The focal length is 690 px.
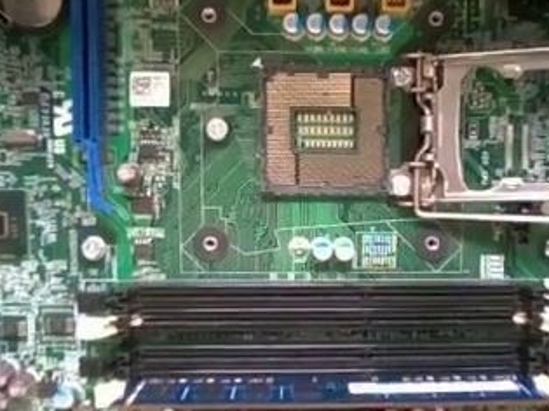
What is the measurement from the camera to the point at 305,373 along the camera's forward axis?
227mm

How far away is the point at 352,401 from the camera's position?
20.6 cm

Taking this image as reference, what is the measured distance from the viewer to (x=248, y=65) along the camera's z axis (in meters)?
0.231

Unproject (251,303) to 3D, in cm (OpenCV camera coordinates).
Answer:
(-0.7, 3.3, 22.8)

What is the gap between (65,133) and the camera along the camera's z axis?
0.763 ft

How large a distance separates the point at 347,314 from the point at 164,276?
0.063m

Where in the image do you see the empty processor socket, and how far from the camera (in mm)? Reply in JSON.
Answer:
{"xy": [318, 129], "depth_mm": 230}

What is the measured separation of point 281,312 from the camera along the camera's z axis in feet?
0.747

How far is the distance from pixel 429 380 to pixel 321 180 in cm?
7.5

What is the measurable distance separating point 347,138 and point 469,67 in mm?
45

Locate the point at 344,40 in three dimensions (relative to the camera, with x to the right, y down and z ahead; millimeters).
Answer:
(23, -54, 230)

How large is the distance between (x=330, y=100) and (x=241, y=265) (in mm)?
63

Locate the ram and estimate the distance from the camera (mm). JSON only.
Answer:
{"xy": [335, 389], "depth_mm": 215}

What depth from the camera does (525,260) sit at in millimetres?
230

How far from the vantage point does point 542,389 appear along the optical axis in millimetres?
214

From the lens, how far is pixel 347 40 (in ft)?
0.754
